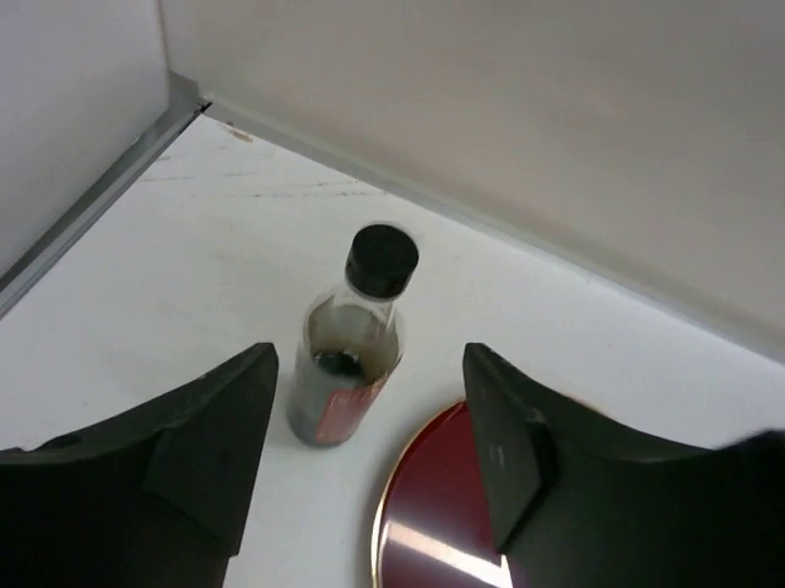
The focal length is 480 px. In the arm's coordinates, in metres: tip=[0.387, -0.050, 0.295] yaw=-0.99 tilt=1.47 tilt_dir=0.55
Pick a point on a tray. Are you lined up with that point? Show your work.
Tray: pixel (423, 527)
Where the gripper would land if lowered vertically: (285, 511)
Gap right in the image ~ 0.112 m
Gap up in the image ~ -0.009 m
Image right, in the arm's axes = (cos(yaw), sin(yaw)) = (cos(-0.99), sin(-0.99)) = (0.549, -0.836)
Image up, in the arm's axes = (-sin(yaw), cos(yaw)) = (0.836, 0.549)
Move = gap right * image right + gap up * image up = 0.112 * (0.549, -0.836) + (-0.009) * (0.836, 0.549) = (0.054, -0.099) m
New position = tip + move = (0.387, -0.050) + (0.054, -0.099) = (0.441, -0.149) m
Length of the move = sqrt(0.054**2 + (-0.099)**2) = 0.113 m
Lined up (within 0.02 m)? 0.113 >= 0.02, so no
